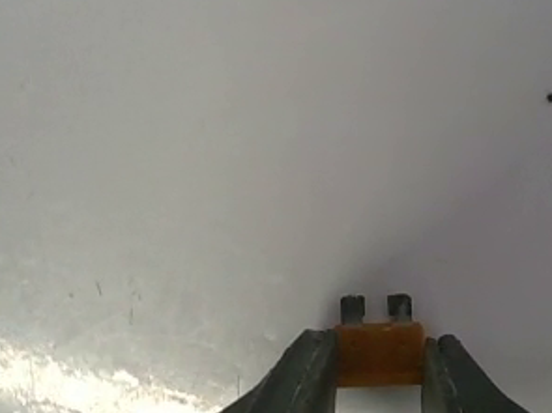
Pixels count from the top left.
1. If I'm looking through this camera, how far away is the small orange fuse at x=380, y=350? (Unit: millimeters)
Maybe 143 millimeters.
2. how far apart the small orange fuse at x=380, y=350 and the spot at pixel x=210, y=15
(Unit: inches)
Roughly 2.8 inches.
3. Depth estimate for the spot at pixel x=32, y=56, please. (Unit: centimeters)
Approximately 14.8 centimeters.
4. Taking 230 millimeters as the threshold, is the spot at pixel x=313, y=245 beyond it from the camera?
No.
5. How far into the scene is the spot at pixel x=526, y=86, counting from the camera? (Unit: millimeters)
134 millimeters.
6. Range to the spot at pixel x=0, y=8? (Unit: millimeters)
Approximately 147 millimeters.
